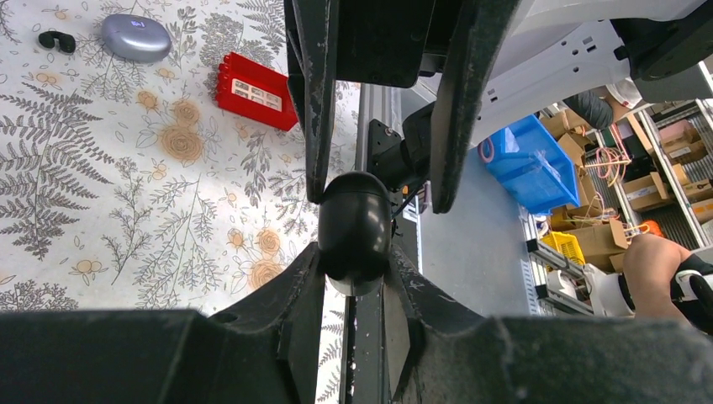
[request] What distance separates the point at (430,93) from the camera (centimeters)? A rough figure will do. Say it as you would aloud.
[reply] eighty-two centimetres
[request] Is the point at (167,25) more distant from the camera than 20 centimetres? True or false?
[reply] true
[request] Estimate depth: the point at (236,318). (in centimeters) A rough figure will do. Say it as you would aloud.
[reply] seven centimetres
[request] Depth of the point at (377,376) from the viewer (centimeters)? A rough figure will do. Say it as you would aloud.
[reply] forty-four centimetres
[request] What depth would a depth sensor at the camera report for the point at (353,374) (centimeters)? A rough figure will do. Say it as you would aloud.
[reply] forty-two centimetres
[request] Is the point at (115,171) nearer than 50 centimetres to the camera or not? True or false?
[reply] true
